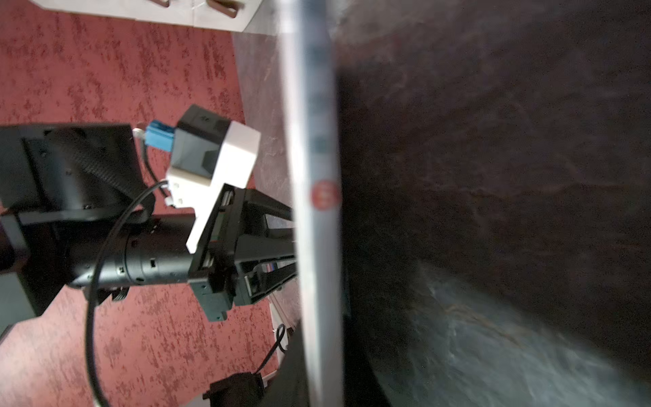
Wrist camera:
Operator: Which has the lower depth value, point 405,357 or point 481,357?
Robot: Point 481,357, it seems.
Operator: checking depth order, point 539,337 or point 404,387 nearer the camera?
Robot: Going with point 539,337.
Operator: quick q: point 183,376 farther from cam than point 207,294? Write 1 for yes and 0 for no.
Robot: 1
Operator: How far away does point 52,30 sit from the point where this was shot, in mm? Roughly is fine.
Robot: Looks like 423 mm.
Operator: So how far is point 539,337 from point 481,357, in mm? Roughly is fine.
Robot: My estimate is 31 mm.
Operator: I'm wondering how far point 404,387 is from point 52,30. Measure in mm. Roughly is fine.
Robot: Just about 747 mm.
